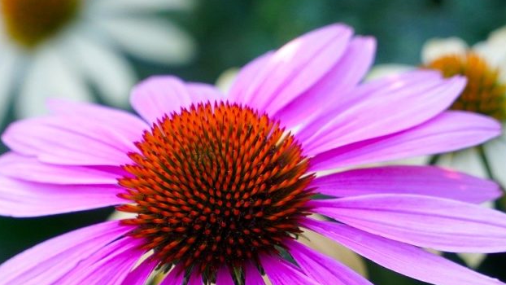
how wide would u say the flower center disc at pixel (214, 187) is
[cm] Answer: 3.3 cm
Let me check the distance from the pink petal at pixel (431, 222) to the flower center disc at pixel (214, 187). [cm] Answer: 4.3 cm
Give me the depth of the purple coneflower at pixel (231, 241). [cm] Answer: 25.1 cm
